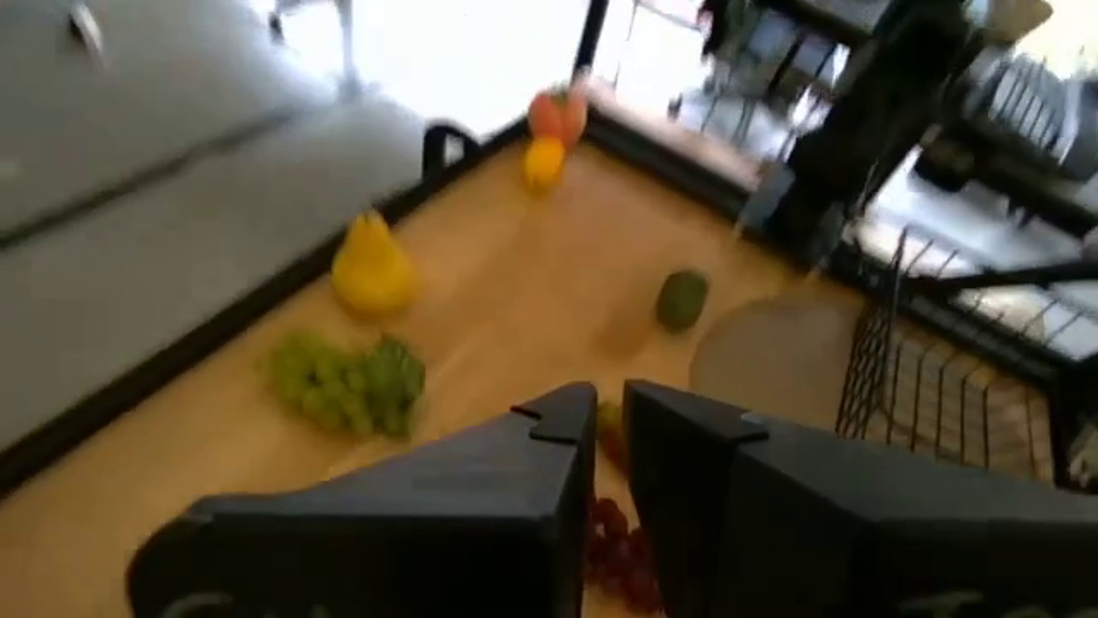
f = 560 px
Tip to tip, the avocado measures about 2.7 inches.
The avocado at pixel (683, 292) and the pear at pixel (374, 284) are 11.8 inches apart.
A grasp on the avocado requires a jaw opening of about 1.8 inches.
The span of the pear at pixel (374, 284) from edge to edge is 2.6 inches.
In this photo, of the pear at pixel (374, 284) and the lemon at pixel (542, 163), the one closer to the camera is the pear.
